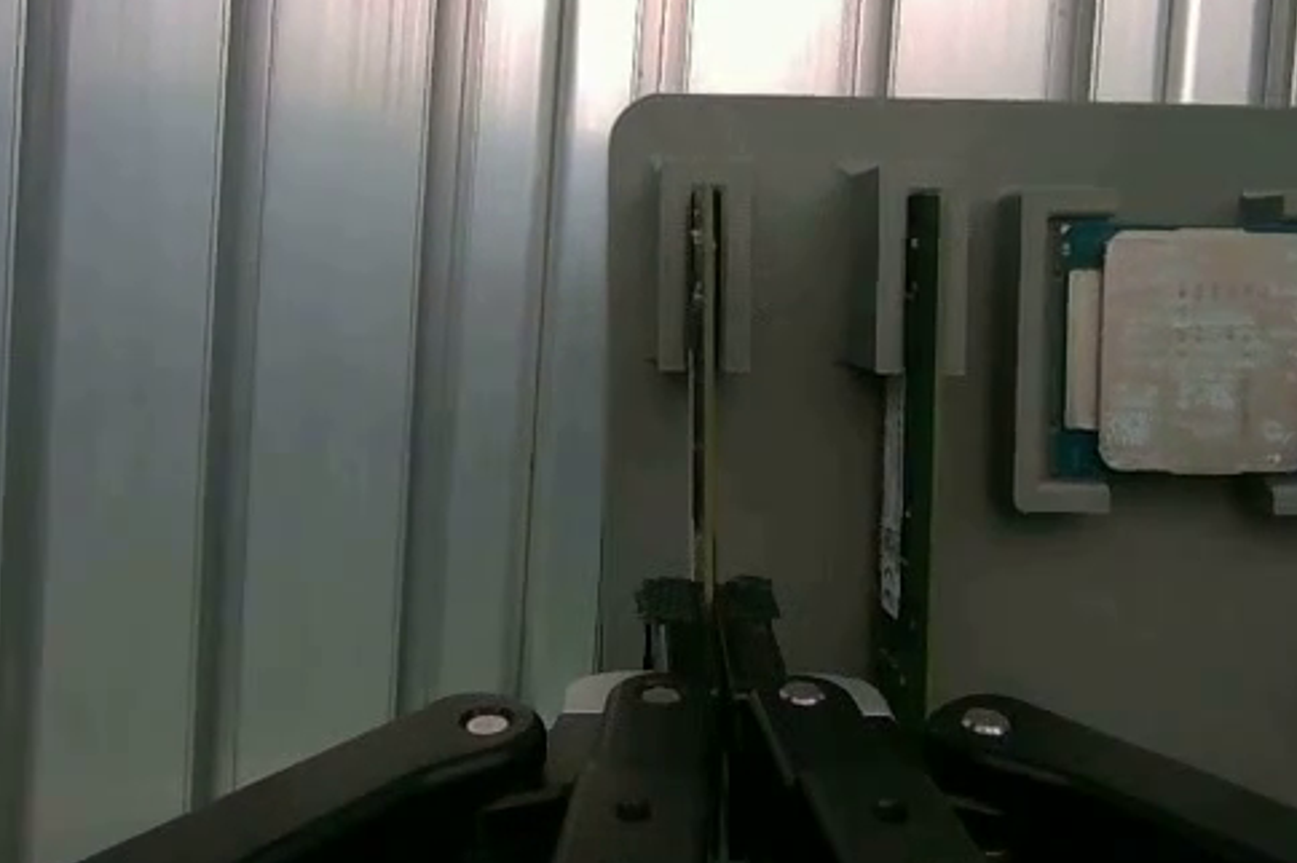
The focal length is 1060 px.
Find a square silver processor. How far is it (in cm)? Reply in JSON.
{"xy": [1217, 349], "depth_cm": 18.5}
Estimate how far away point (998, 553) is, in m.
0.198
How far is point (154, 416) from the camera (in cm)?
20.5
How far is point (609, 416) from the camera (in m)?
0.200
